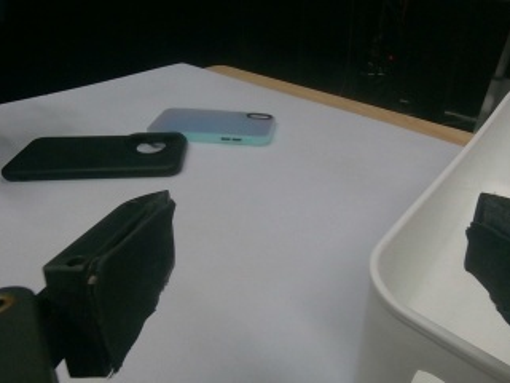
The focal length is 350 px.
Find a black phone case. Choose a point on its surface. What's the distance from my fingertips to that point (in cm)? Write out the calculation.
Where the fingertips would meet: at (311, 211), depth ≈ 11.2 cm
Black phone case: at (80, 157), depth ≈ 34.5 cm
Forward = object depth - fingertip depth = 34.5 - 11.2 = 23.3 cm
Right of the fingertips ≈ -21.3 cm
Down from the fingertips ≈ -4.0 cm
Distance = sqrt(forward^2 + right^2 + down^2) = sqrt(23.3^2 + (-21.3)^2 + (-4.0)^2) = 31.8 cm
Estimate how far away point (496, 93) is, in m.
1.48
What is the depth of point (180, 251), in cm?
25.5
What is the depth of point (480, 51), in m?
1.50
